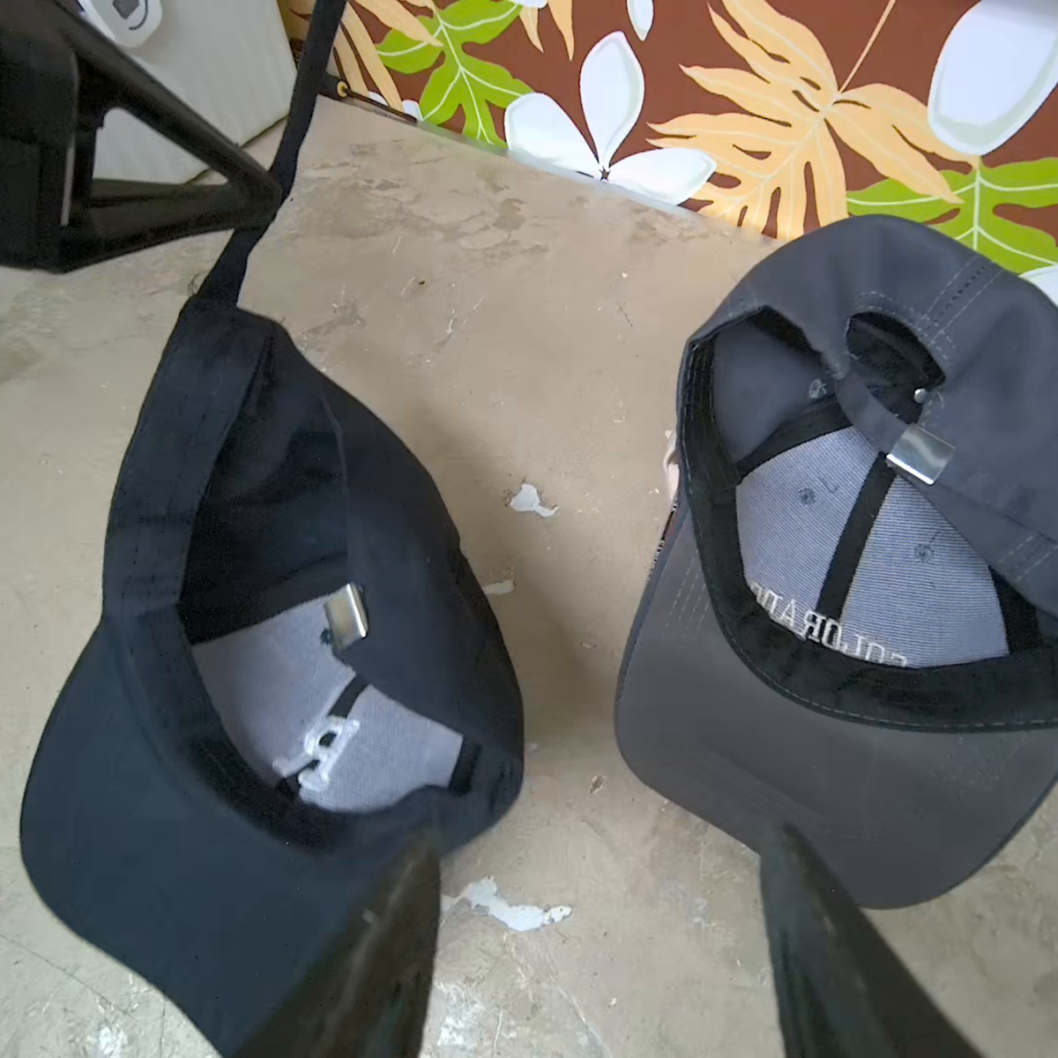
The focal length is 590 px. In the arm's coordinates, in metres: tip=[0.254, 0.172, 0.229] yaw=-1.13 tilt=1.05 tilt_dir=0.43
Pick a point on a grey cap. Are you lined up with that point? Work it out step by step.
Grey cap: at (900, 551)
Spot straight below the gripper: (586, 923)
Offset right in the picture ≈ 0.156 m
Offset up in the picture ≈ 0.150 m
Picture right, in the arm's axes = (cos(yaw), sin(yaw)) = (cos(-1.13), sin(-1.13)) = (0.427, -0.904)
Picture up, in the arm's axes = (-sin(yaw), cos(yaw)) = (0.904, 0.427)
Move = offset right × picture right + offset up × picture up = 0.156 × (0.427, -0.904) + 0.150 × (0.904, 0.427) = (0.202, -0.077) m
Target = tip + move = (0.254, 0.172) + (0.202, -0.077) = (0.456, 0.095) m
Length of the move = √(0.202² + (-0.077)²) = 0.216 m
Lined up (within 0.02 m)? 0.216 ≥ 0.02, so no
